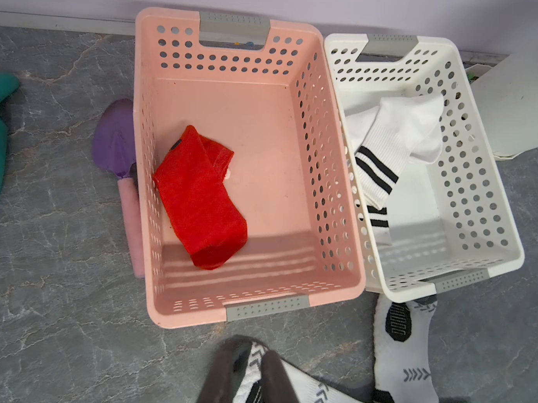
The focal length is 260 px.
<question>Tell me the up/down offset of the pink basket near 255,98 relative to the end effector's line of sight in the wrist image. No need to be exact.</question>
<answer>63 mm up</answer>
<question>Camera distance of the purple trowel near 115,158? No need to be exact.</question>
<answer>292 mm</answer>
<question>Looking at the image, does the red sock near 208,223 sit to the right of the end effector? Yes or no?</question>
<answer>no</answer>
<question>lateral/vertical alignment correction for the purple trowel near 115,158
No need to be exact.</question>
<answer>141 mm to the left, then 13 mm up</answer>
<question>How much approach distance remains between the fingertips and the red sock near 208,223? No need to be exact.</question>
<answer>202 mm</answer>
<question>In the photo, does the pink basket near 255,98 appear to the left of the hand? Yes or no?</question>
<answer>no</answer>
